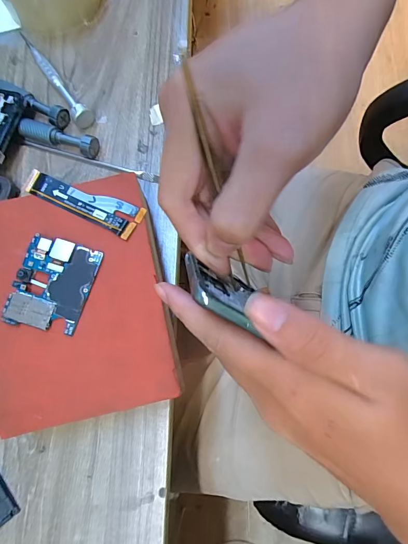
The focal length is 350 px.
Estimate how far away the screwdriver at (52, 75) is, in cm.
31.5
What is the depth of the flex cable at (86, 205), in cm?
24.7
